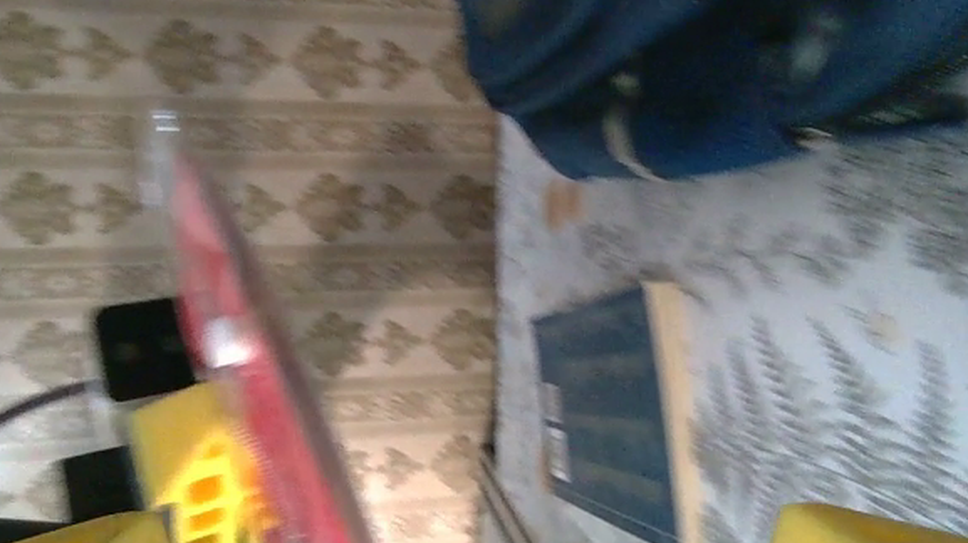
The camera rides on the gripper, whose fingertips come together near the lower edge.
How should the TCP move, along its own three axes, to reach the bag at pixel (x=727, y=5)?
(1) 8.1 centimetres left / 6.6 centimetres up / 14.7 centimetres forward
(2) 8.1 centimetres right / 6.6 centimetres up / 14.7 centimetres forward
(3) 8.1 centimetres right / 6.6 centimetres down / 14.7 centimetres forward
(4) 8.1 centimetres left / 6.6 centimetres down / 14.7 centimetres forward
2
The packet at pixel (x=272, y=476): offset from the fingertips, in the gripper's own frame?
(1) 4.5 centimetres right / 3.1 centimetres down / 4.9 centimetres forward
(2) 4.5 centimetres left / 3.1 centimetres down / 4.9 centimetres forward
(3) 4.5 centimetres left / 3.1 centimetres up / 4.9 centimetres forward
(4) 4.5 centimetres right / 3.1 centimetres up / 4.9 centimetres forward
2
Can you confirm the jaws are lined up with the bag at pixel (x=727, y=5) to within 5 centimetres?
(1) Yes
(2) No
2
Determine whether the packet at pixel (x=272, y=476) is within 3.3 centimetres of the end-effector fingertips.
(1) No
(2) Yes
1
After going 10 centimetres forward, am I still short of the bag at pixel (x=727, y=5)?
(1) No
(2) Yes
2
